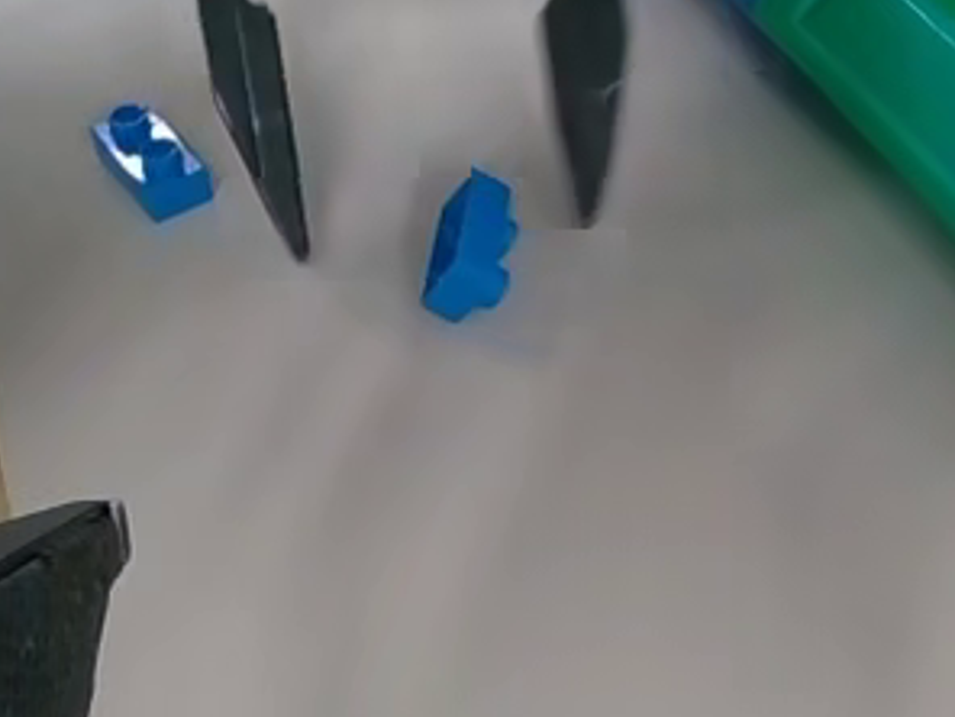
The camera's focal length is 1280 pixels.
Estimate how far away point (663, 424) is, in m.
0.252
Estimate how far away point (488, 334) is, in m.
0.268
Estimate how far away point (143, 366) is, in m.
0.262
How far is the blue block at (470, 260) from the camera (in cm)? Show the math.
Real size ≈ 3.2 cm
Opposite edges: (457, 322), (489, 174)
Size in pixels = sqrt((489 - 457)^2 + (322 - 174)^2) = 151 px
Distance from the camera = focal length * real size / size in pixels = 1280 * 3.2 / 151 = 27.1 cm
